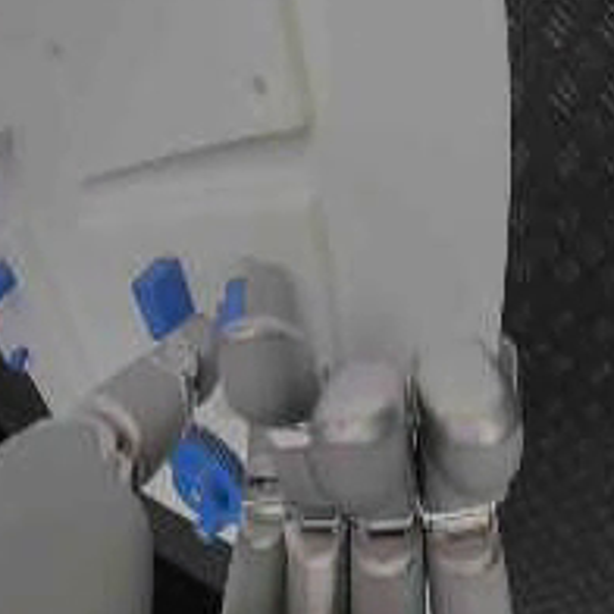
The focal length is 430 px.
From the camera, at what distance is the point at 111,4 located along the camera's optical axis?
0.369 feet

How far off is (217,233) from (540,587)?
18.6 centimetres

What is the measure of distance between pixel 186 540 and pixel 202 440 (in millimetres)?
204

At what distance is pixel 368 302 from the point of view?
13.8 centimetres

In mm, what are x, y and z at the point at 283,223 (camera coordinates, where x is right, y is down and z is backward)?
(-7, -20, -127)

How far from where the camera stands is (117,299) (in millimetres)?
195

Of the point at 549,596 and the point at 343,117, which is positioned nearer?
the point at 343,117

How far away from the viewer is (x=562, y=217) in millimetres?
103

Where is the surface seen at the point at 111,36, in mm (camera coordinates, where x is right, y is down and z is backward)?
(-58, -73, -119)

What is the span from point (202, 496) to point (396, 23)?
0.203m

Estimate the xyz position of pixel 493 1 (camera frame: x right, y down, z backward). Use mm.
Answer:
(44, -56, -87)

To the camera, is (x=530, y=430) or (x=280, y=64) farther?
(x=530, y=430)

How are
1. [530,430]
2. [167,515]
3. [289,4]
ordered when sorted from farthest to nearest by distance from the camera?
[167,515]
[530,430]
[289,4]

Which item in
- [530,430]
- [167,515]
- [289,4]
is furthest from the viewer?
[167,515]

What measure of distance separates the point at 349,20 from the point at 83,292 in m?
0.178

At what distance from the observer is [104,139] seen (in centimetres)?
14.1

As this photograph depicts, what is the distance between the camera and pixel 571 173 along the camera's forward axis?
0.098 meters

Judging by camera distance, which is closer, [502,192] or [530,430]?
[502,192]

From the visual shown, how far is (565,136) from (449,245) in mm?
39

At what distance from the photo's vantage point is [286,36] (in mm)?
102

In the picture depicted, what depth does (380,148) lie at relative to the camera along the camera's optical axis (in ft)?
0.373

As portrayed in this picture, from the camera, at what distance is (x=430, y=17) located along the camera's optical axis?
0.093 meters

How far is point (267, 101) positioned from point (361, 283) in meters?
0.053
